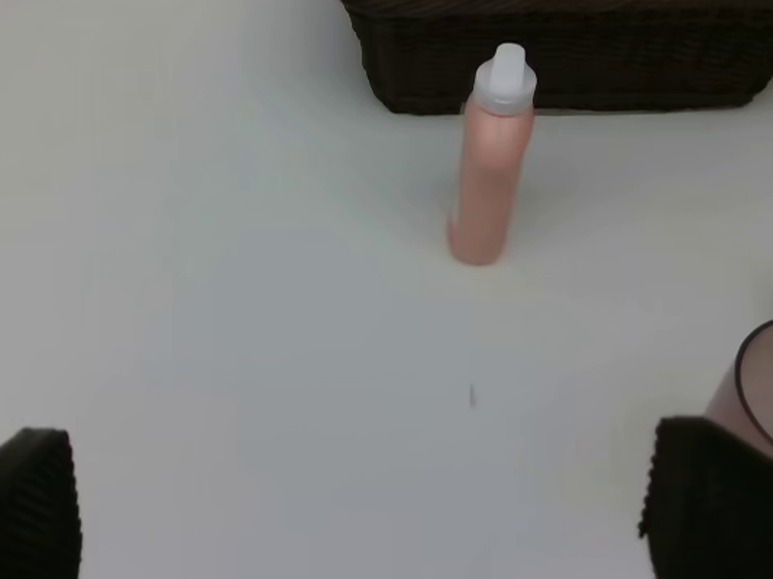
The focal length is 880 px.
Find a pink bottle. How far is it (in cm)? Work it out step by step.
Location: (498, 109)
Edges: (462, 149), (521, 159)
Size in pixels = √((521 − 462)² + (159 − 149)²) = 60 px
True size ≈ 2.8 cm
Distance = focal length × true size ÷ size in pixels = 880 × 2.8 ÷ 60 = 41.1 cm
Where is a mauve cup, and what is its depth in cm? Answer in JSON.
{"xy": [743, 391], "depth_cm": 31.8}
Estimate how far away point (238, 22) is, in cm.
60.5
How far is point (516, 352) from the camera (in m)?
0.431
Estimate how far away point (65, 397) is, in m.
0.414
